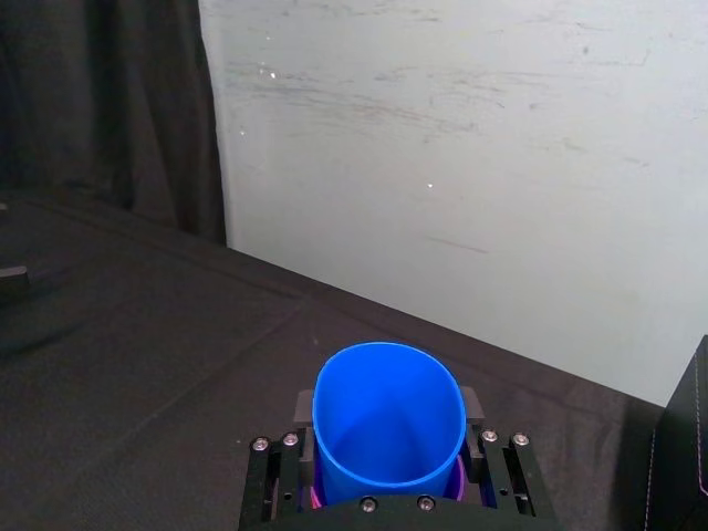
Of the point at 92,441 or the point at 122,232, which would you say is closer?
the point at 92,441

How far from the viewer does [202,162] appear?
2.819 feet

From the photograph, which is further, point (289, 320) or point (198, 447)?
point (289, 320)

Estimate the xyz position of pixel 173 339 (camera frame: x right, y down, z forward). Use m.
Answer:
(-0.169, 0.061, 0.397)

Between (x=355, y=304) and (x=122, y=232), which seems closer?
(x=355, y=304)

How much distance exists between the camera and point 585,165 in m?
0.571

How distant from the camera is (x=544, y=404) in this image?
0.347m

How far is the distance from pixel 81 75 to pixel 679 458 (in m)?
0.890

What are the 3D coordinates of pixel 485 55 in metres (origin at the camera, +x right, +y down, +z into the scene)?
(0.171, -0.292, 0.582)

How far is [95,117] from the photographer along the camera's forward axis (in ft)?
2.434

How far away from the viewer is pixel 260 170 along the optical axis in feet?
2.848

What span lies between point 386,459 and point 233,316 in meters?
0.271

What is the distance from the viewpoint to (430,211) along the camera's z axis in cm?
71.2

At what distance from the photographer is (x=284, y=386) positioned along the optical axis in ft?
1.151

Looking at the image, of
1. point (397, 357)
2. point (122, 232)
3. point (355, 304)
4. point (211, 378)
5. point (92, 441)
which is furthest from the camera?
point (122, 232)

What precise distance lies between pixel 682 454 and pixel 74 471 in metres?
0.358

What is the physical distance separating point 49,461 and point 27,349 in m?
0.140

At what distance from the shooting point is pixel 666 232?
0.553m

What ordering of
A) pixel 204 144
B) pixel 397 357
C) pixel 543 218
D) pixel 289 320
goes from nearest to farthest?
pixel 397 357 → pixel 289 320 → pixel 543 218 → pixel 204 144

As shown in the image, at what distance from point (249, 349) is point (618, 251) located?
505 millimetres

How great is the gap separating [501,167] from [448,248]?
15.8 centimetres

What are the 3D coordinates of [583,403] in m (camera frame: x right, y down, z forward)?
(0.182, 0.105, 0.349)

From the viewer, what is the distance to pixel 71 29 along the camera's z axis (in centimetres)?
67.3
